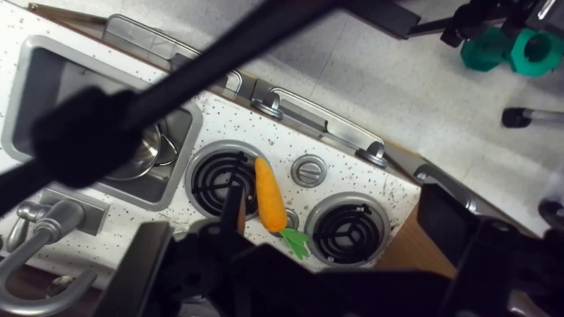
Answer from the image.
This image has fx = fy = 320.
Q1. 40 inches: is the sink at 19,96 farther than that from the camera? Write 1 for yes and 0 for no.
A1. 0

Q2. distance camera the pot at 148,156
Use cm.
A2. 47.5

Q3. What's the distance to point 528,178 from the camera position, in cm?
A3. 110.1

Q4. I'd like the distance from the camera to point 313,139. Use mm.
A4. 470

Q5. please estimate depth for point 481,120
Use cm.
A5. 103.8

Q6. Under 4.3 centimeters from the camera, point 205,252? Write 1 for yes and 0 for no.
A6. 0

